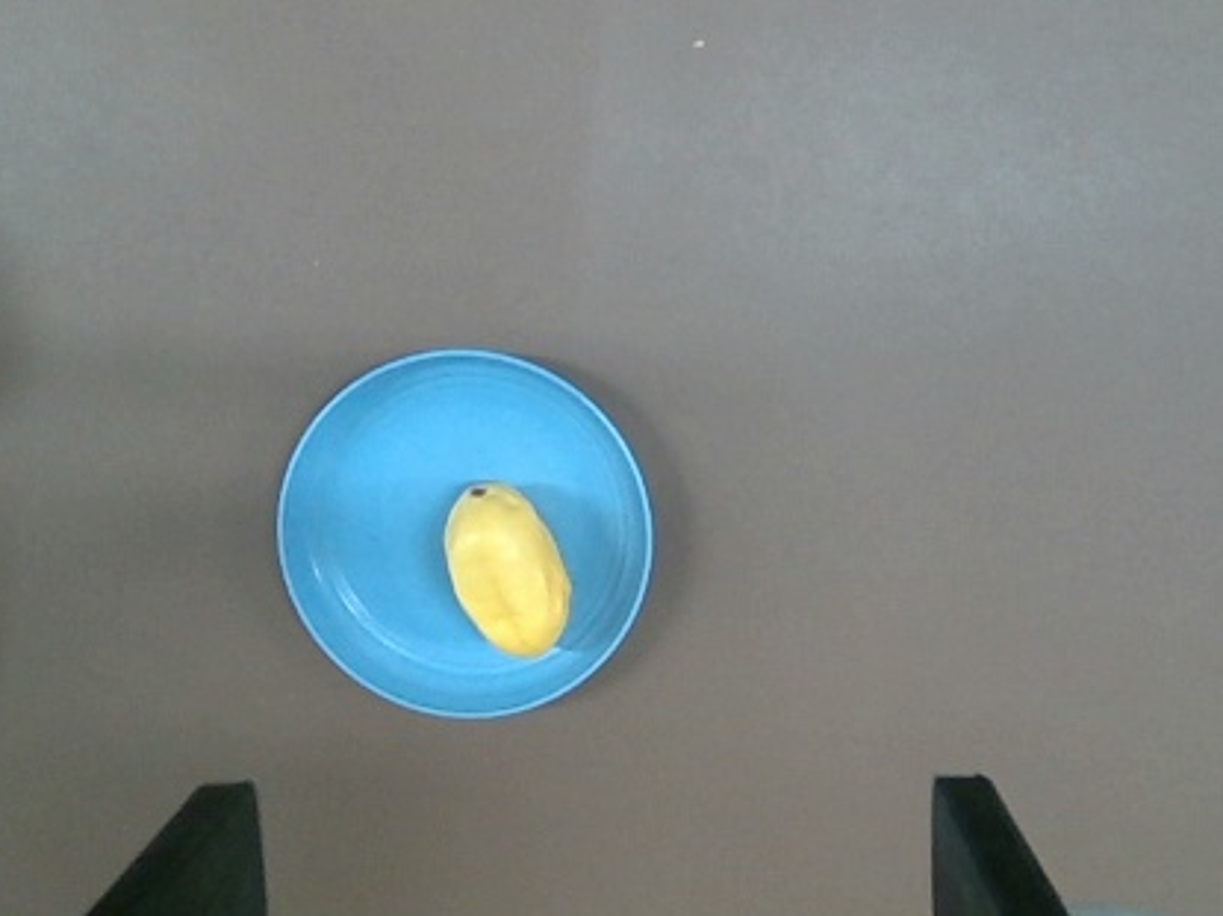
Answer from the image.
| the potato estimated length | 92 millimeters. |
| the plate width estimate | 199 millimeters. |
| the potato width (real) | 56 millimeters. |
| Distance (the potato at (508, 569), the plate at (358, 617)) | 112 millimeters. |
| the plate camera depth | 621 millimeters. |
